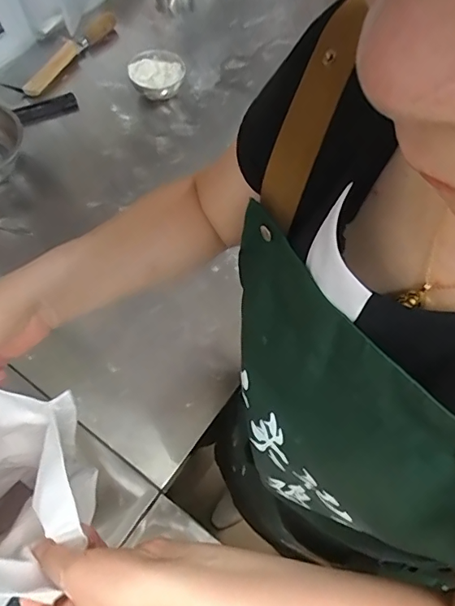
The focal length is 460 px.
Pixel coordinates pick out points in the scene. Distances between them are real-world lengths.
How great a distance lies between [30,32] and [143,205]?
0.77 m

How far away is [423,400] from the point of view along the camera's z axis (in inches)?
8.66

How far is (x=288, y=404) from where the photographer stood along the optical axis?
32.2cm

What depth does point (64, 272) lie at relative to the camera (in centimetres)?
36.5

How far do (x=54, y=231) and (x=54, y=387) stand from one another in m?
0.30

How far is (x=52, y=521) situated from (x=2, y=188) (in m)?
0.68

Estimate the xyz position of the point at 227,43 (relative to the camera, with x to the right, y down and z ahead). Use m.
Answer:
(-0.001, -0.591, 1.045)

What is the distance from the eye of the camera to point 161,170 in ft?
2.83

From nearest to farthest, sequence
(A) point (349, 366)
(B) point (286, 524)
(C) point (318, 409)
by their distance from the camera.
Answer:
(A) point (349, 366) → (C) point (318, 409) → (B) point (286, 524)

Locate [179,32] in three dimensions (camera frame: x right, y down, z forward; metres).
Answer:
(-0.109, -0.608, 1.032)

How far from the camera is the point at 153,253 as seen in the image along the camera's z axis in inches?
16.65

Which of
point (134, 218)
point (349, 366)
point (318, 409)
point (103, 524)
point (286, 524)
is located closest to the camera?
point (349, 366)

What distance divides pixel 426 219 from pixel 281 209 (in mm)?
104

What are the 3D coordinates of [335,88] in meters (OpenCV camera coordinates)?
(0.063, -0.124, 0.266)

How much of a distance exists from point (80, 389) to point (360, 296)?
50.6cm

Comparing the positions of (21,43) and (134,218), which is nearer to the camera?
(134,218)

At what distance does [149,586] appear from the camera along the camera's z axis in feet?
0.96

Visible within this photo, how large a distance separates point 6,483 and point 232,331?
1.149 feet

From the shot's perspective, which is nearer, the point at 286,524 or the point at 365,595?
the point at 365,595

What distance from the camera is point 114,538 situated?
557mm

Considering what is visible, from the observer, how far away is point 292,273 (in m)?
0.29

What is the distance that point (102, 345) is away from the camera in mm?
655

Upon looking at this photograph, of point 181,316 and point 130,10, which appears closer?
point 181,316
